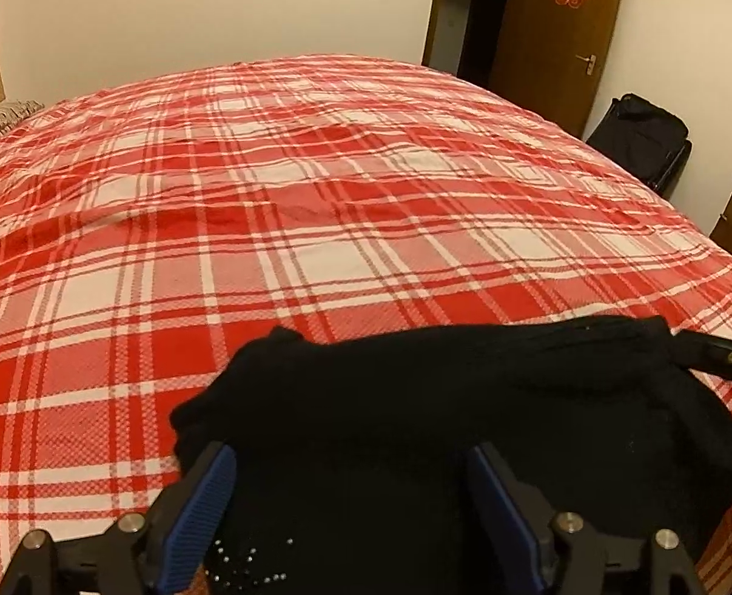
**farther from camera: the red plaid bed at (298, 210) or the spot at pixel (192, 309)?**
red plaid bed at (298, 210)

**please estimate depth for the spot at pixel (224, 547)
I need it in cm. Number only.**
8.7

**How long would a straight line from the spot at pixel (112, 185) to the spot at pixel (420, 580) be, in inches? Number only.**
15.9

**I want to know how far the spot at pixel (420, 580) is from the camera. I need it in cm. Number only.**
8.3

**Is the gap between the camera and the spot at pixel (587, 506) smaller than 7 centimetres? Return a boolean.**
False

